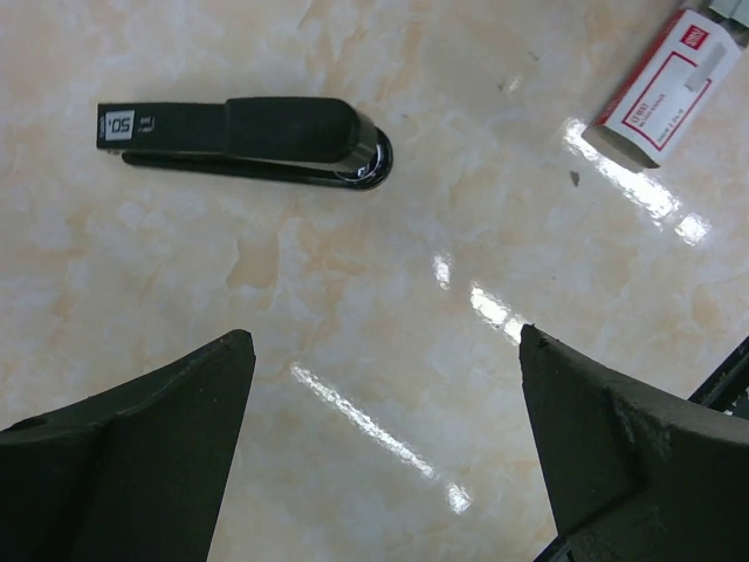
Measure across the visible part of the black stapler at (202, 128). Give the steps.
Actual size ≈ 15.0 cm
Endpoints: (98, 118), (390, 148)
Apparent size = √((390 - 98)² + (148 - 118)²) = 294 px
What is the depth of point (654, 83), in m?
0.228
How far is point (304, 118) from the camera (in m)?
0.190
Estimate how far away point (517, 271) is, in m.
0.258
